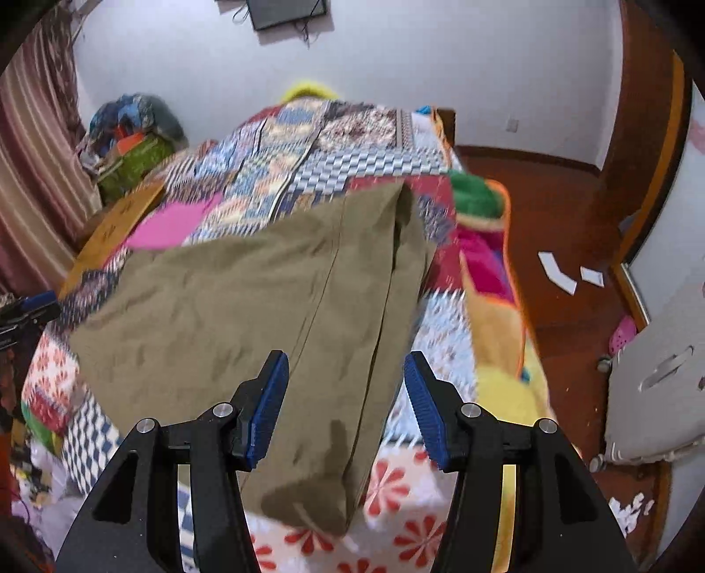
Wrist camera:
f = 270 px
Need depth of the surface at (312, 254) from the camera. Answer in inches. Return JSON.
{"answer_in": 10.6}
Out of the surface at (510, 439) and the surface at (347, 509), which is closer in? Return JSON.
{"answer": "surface at (510, 439)"}
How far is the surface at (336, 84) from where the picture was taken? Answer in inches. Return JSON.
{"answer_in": 46.5}
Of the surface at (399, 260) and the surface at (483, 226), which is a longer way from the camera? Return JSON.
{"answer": "surface at (483, 226)"}
